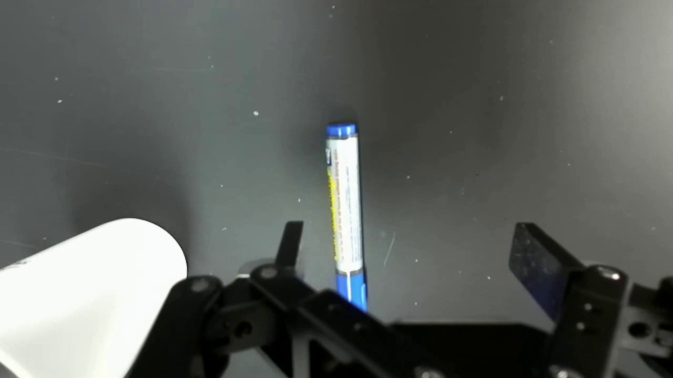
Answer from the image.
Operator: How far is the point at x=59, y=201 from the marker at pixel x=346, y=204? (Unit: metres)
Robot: 0.191 m
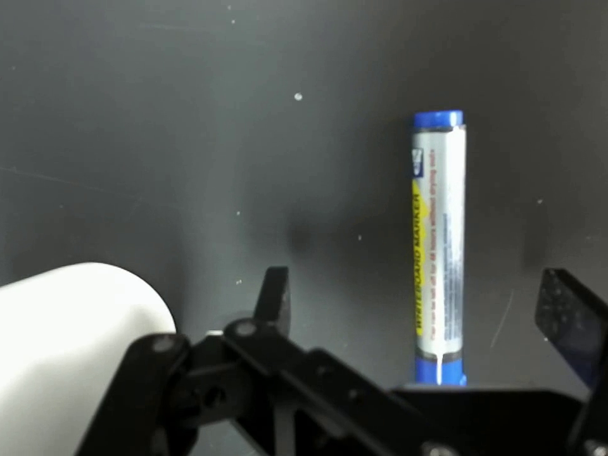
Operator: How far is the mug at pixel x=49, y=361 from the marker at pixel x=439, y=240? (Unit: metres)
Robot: 0.127 m
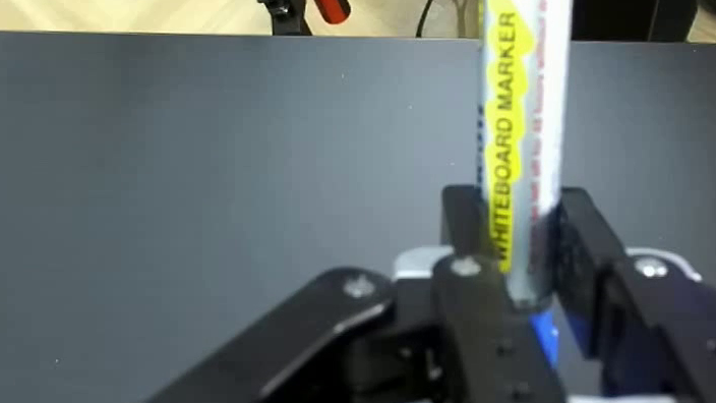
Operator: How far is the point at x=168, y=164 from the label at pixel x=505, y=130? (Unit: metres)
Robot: 0.369 m
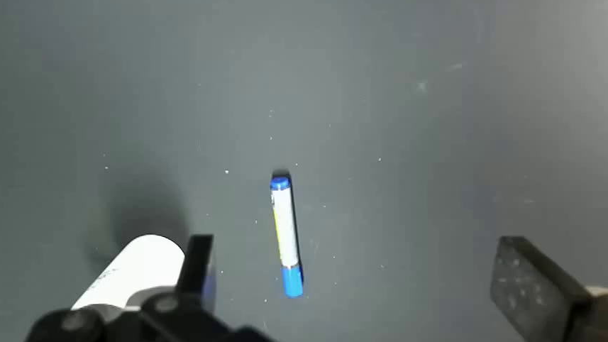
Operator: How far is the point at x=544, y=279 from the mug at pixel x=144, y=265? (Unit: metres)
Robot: 0.396 m
